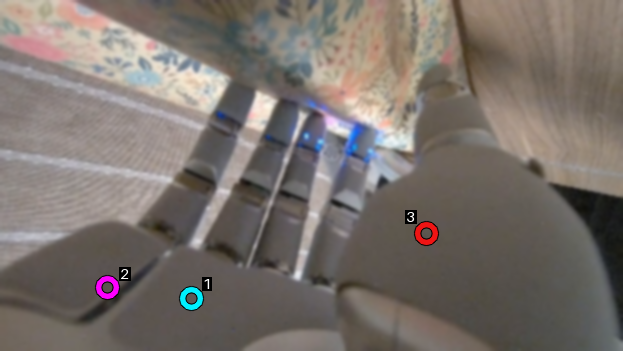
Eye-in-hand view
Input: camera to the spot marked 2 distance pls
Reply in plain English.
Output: 5.9 centimeters or so.
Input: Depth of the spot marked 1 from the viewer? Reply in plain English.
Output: 6.2 centimeters, roughly.
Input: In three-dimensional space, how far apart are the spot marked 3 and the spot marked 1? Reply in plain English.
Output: My estimate is 4.6 centimeters.
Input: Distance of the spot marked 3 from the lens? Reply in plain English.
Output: Around 5.3 centimeters.
